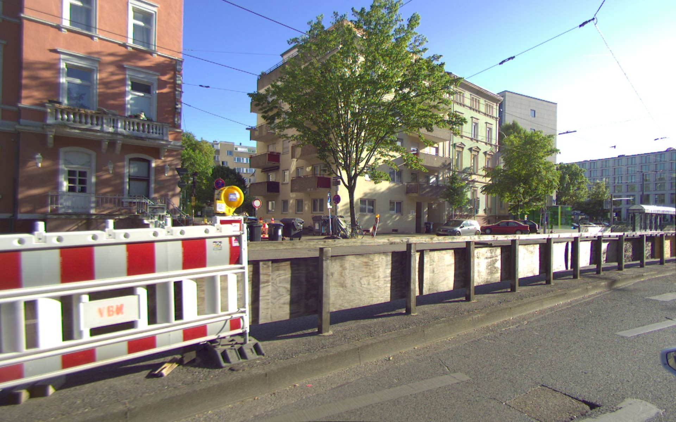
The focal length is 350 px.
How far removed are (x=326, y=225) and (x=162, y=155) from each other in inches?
453

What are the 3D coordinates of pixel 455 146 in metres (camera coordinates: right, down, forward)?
(12.57, -7.14, 38.06)

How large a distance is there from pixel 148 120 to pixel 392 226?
20.8m

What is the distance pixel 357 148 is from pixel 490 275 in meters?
18.9

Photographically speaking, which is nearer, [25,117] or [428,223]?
[25,117]

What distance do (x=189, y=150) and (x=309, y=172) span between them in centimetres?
3890

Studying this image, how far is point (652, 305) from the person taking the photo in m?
6.07

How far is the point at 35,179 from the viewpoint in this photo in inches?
600

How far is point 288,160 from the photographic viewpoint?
106 feet

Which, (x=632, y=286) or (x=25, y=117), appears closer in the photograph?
(x=632, y=286)

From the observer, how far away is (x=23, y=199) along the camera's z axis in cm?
1501

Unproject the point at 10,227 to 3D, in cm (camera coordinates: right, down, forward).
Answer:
(-1445, 56, 1515)

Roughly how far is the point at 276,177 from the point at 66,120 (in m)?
19.8

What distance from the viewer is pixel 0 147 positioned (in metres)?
15.1

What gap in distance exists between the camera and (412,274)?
16.3ft

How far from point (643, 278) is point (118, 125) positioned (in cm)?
2050

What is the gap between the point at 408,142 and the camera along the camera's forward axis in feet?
108

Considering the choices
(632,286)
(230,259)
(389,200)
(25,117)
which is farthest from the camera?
(389,200)

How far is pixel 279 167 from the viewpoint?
111 ft

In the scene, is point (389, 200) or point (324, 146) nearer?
point (324, 146)

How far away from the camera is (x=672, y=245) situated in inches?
471

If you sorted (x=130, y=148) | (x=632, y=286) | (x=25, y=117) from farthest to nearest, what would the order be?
1. (x=130, y=148)
2. (x=25, y=117)
3. (x=632, y=286)

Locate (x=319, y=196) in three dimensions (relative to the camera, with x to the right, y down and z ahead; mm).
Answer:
(-1778, -1378, 29018)
